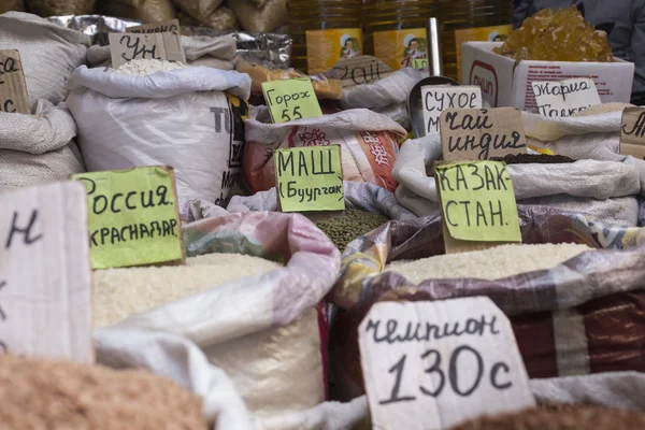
Tell me how long the cardboard box is, end to end.
=> 0.38 m
Tell me if the handwritten price tag at pixel 132,217 would slide into a 0.19 m opening without touching the sides. Return a boolean.
=> True
Any idea how far the cardboard box at pixel 524,72 is from the handwritten price tag at pixel 132,217?
=> 1.16 m
how far away is the cardboard box from the camera in this shot
=> 2.52 m
